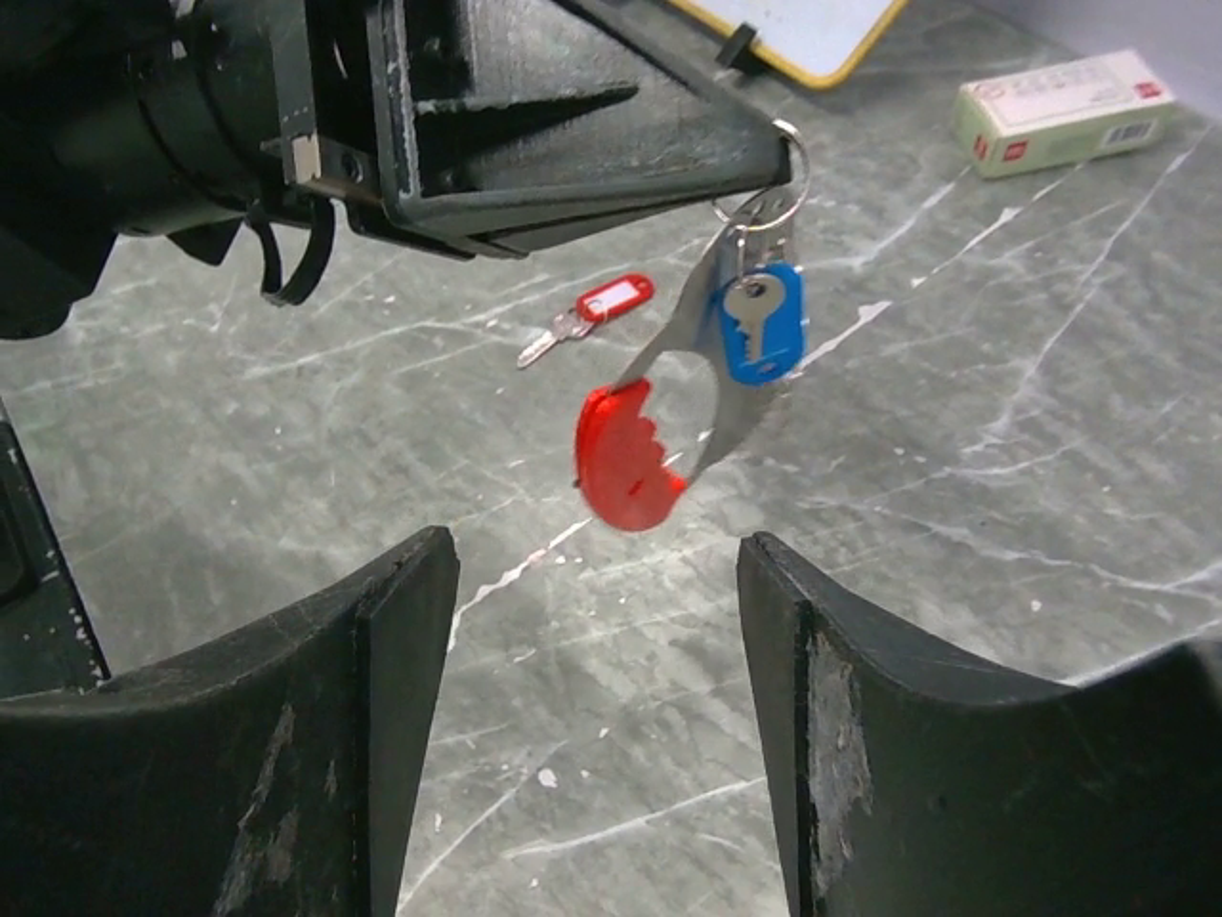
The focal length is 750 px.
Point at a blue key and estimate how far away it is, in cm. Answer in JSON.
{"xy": [760, 310], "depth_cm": 17.2}
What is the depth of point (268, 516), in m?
0.376
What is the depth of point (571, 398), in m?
0.403
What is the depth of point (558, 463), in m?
0.383
